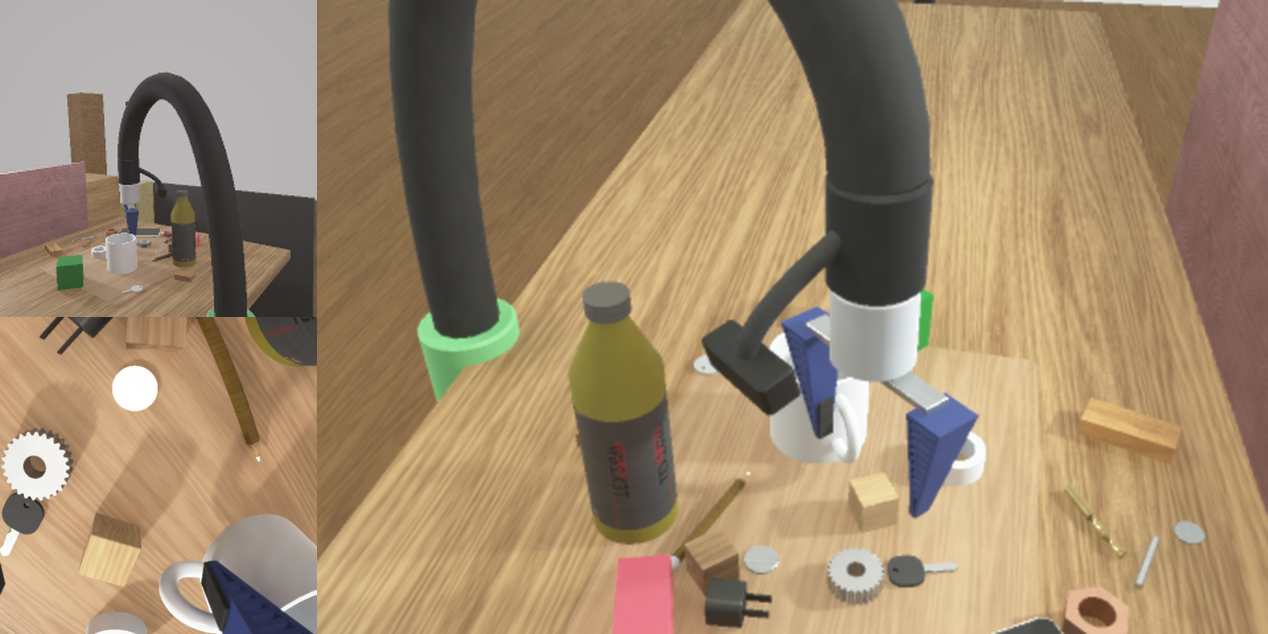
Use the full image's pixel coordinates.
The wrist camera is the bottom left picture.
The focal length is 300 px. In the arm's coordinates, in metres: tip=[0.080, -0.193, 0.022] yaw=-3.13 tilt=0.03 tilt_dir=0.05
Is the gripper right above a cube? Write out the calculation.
Cube: pixel (110, 549)
Where the gripper would land: (104, 549)
Error right in the picture ~ 0.004 m
Error up in the picture ~ 0.000 m
Picture right, in the arm's axes = (cos(yaw), sin(yaw)) = (cos(-3.13), sin(-3.13)) = (-1.000, -0.012)
Picture up, in the arm's axes = (-sin(yaw), cos(yaw)) = (0.012, -1.000)
Move = error right * picture right + error up * picture up = 0.004 * (-1.000, -0.012) + 0.000 * (0.012, -1.000) = (-0.004, 0.000) m
New position = tip + move = (0.080, -0.193) + (-0.004, 0.000) = (0.076, -0.193) m
Length of the move = sqrt((-0.004)**2 + 0.000**2) = 0.004 m
Lined up (within 0.02 m)? 0.004 < 0.02, so yes
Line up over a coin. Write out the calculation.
Coin: pixel (134, 388)
Where the gripper would land: (104, 549)
Error right in the picture ~ 0.018 m
Error up in the picture ~ 0.084 m
Picture right, in the arm's axes = (cos(yaw), sin(yaw)) = (cos(-3.13), sin(-3.13)) = (-1.000, -0.012)
Picture up, in the arm's axes = (-sin(yaw), cos(yaw)) = (0.012, -1.000)
Move = error right * picture right + error up * picture up = 0.018 * (-1.000, -0.012) + 0.084 * (0.012, -1.000) = (-0.017, -0.084) m
New position = tip + move = (0.080, -0.193) + (-0.017, -0.084) = (0.063, -0.277) m
Length of the move = sqrt((-0.017)**2 + (-0.084)**2) = 0.086 m
Lined up before the move (within 0.02 m)? 0.086 >= 0.02, so no
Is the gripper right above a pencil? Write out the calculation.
Pencil: pixel (223, 364)
Where the gripper would land: (104, 549)
Error right in the picture ~ 0.065 m
Error up in the picture ~ 0.097 m
Picture right, in the arm's axes = (cos(yaw), sin(yaw)) = (cos(-3.13), sin(-3.13)) = (-1.000, -0.012)
Picture up, in the arm's axes = (-sin(yaw), cos(yaw)) = (0.012, -1.000)
Move = error right * picture right + error up * picture up = 0.065 * (-1.000, -0.012) + 0.097 * (0.012, -1.000) = (-0.064, -0.098) m
New position = tip + move = (0.080, -0.193) + (-0.064, -0.098) = (0.016, -0.291) m
Length of the move = sqrt((-0.064)**2 + (-0.098)**2) = 0.117 m
Lined up (within 0.02 m)? 0.117 >= 0.02, so no
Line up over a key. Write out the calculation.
Key: pixel (20, 518)
Where the gripper would land: (104, 549)
Error right in the picture ~ -0.054 m
Error up in the picture ~ 0.006 m
Picture right, in the arm's axes = (cos(yaw), sin(yaw)) = (cos(-3.13), sin(-3.13)) = (-1.000, -0.012)
Picture up, in the arm's axes = (-sin(yaw), cos(yaw)) = (0.012, -1.000)
Move = error right * picture right + error up * picture up = -0.054 * (-1.000, -0.012) + 0.006 * (0.012, -1.000) = (0.054, -0.005) m
New position = tip + move = (0.080, -0.193) + (0.054, -0.005) = (0.134, -0.198) m
Length of the move = sqrt(0.054**2 + (-0.005)**2) = 0.054 m
Lined up before the move (within 0.02 m)? 0.054 >= 0.02, so no
